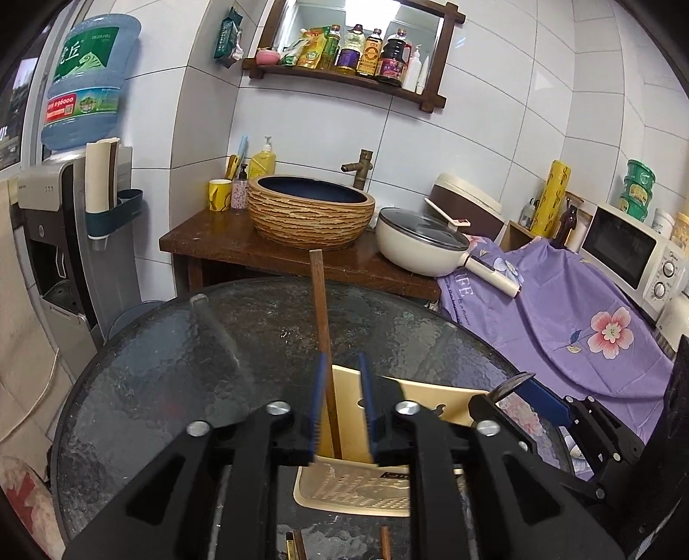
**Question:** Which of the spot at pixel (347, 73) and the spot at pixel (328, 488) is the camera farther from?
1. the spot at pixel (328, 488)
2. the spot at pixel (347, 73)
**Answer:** 2.

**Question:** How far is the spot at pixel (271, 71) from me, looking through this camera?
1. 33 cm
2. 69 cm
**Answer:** 2.

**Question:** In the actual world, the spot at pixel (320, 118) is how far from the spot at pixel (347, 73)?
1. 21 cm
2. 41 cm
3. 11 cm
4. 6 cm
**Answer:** 1.

